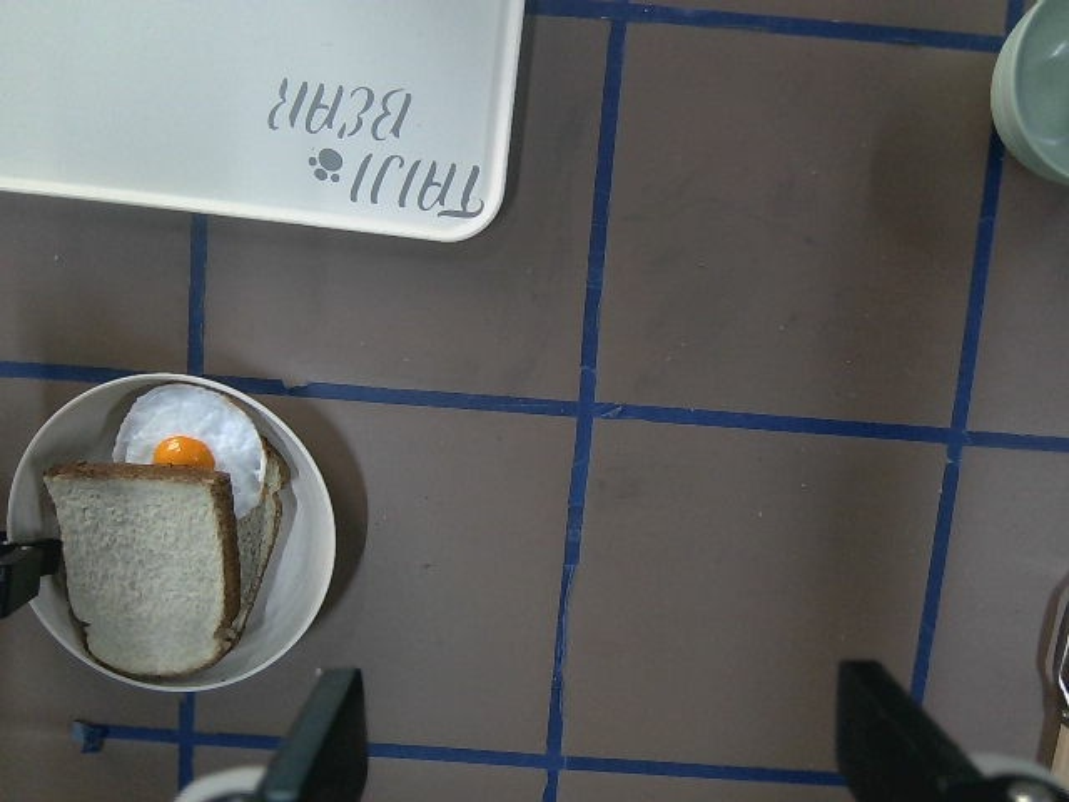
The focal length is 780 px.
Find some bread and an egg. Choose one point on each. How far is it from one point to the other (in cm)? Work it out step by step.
Bread: pixel (146, 530), depth ~ 45.9 cm
Egg: pixel (179, 425), depth ~ 46.5 cm
Gap across the image ~ 6.5 cm
Depth gap = 46.5 - 45.9 = 0.6 cm
Total distance = sqrt(gap across the image**2 + depth gap**2) = sqrt(6.5**2 + 0.6**2) = 6.5 cm
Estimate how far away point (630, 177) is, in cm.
47.4
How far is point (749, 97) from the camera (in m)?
0.468
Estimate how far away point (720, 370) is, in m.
0.490
